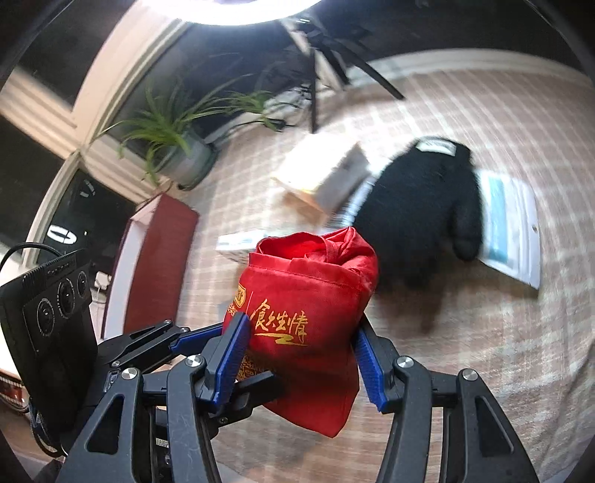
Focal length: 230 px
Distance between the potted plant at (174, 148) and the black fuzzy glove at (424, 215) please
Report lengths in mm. In the real scene, the potted plant at (174, 148) and the black fuzzy glove at (424, 215) are separated by 497 mm, point to point.
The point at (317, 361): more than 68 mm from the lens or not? Yes.
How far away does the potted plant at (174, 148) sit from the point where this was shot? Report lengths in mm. The potted plant at (174, 148) sits 414 mm from the camera.
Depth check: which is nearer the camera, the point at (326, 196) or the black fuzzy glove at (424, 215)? Of the point at (326, 196) and the black fuzzy glove at (424, 215), the camera is closer to the black fuzzy glove at (424, 215).
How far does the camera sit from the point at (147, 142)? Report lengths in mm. The point at (147, 142) is at a depth of 568 mm.
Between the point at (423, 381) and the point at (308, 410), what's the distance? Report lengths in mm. The actual distance between the point at (423, 381) and the point at (308, 410) is close to 77 mm.
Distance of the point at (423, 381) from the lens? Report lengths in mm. In camera coordinates, the point at (423, 381) has a depth of 62 mm.
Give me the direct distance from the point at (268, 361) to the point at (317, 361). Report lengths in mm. distance from the point at (268, 361) to the point at (317, 361) is roughly 26 mm
